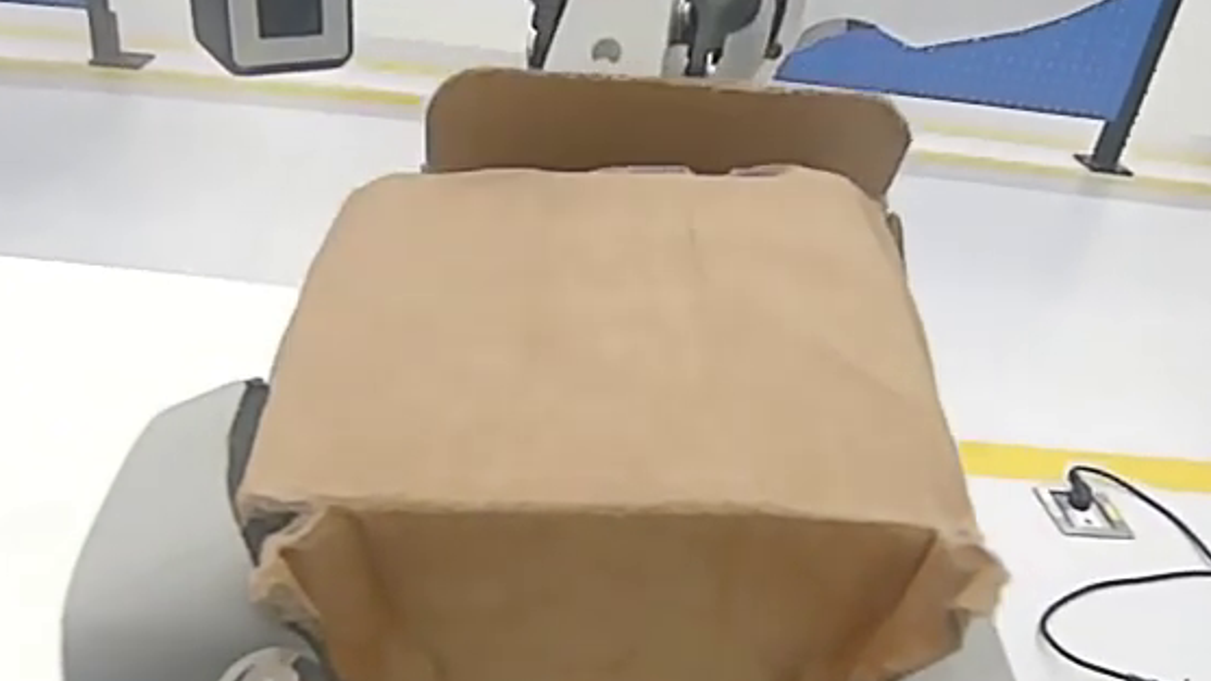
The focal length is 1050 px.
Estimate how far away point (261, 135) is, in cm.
247.7
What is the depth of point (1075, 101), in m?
2.953
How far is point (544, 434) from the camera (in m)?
0.101
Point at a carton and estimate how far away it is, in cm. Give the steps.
Location: (603, 481)
Edge pixels: (266, 528), (990, 558)
Size in pixels = √((990 − 266)² + (558 − 528)²) = 725 px
True size ≈ 6.6 cm
Depth = focal length × true size ÷ size in pixels = 1050 × 6.6 ÷ 725 = 9.6 cm
